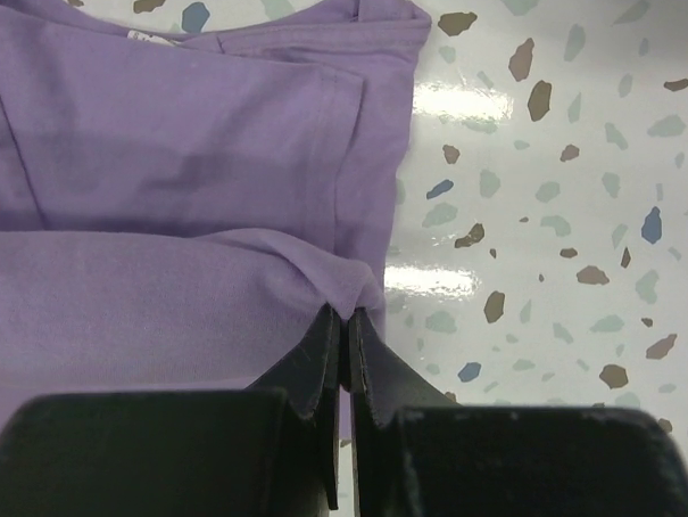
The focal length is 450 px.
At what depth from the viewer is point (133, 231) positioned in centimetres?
24.6

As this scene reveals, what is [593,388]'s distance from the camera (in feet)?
0.945

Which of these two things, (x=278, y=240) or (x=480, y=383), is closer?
(x=278, y=240)

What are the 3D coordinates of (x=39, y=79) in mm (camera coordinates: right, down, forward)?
(-150, -88, 221)

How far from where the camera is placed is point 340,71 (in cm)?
22.5

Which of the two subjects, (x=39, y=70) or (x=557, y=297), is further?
(x=557, y=297)

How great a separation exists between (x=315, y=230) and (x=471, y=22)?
13.4cm

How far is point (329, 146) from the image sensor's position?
23.7 centimetres

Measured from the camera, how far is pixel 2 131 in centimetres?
22.7

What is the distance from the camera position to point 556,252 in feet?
0.859

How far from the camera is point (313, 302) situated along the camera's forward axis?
14.7 cm

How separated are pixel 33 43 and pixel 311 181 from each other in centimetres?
14.8

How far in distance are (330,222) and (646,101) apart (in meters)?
0.184

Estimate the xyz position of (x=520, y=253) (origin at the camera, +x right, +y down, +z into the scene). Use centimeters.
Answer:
(10.4, -0.3, 26.1)

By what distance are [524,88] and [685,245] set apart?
5.48 inches

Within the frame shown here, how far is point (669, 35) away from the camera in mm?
231

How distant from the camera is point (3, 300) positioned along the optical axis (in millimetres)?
143

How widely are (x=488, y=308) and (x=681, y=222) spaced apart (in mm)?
124

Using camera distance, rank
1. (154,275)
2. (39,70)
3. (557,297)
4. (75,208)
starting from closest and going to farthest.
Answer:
1. (154,275)
2. (39,70)
3. (75,208)
4. (557,297)

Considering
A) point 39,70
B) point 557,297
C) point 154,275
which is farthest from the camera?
point 557,297

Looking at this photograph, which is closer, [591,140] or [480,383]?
[591,140]

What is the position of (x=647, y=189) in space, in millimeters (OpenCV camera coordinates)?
(175, -40, 253)

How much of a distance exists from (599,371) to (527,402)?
0.988 feet
